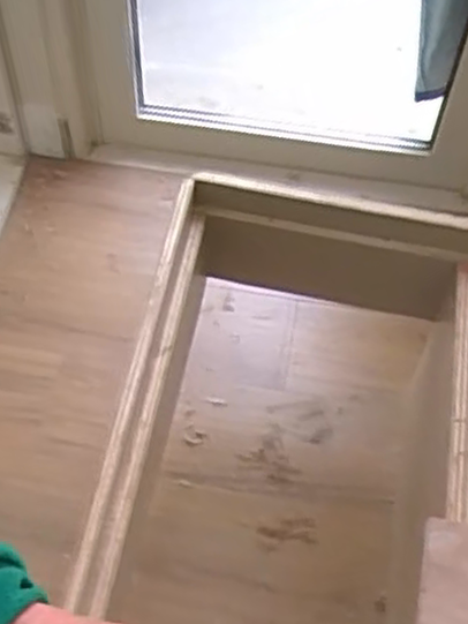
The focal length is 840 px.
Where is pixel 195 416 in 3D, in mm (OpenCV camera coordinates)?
(-69, 185, 1475)

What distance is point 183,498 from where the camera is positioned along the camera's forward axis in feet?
4.539

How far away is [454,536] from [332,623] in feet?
1.455

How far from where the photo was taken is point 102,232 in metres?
1.750

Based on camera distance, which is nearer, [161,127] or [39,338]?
[39,338]

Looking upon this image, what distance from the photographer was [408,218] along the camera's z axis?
1178 millimetres

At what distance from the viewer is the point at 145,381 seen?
1048 millimetres

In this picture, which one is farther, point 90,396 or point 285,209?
point 90,396

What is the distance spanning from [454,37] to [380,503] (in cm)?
85.6

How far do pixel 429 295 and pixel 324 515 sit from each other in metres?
0.406

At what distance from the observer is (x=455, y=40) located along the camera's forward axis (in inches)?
62.25

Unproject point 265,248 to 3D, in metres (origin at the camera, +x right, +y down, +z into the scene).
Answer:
(0.046, -0.093, 1.254)

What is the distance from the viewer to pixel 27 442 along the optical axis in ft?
4.840

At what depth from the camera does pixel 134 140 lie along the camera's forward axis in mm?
1862

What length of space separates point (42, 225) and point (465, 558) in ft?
3.790

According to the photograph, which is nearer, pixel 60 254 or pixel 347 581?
pixel 347 581

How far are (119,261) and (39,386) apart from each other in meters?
0.313

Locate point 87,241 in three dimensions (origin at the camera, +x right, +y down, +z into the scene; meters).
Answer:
(-0.306, -0.145, 1.739)

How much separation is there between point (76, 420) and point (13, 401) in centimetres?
12.7

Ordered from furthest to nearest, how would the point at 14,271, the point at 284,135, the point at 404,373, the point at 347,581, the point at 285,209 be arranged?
the point at 284,135 → the point at 14,271 → the point at 404,373 → the point at 347,581 → the point at 285,209

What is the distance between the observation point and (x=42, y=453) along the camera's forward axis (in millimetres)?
1458

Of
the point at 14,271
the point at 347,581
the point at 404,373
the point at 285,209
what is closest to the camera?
the point at 285,209

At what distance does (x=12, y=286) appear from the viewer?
1.672m
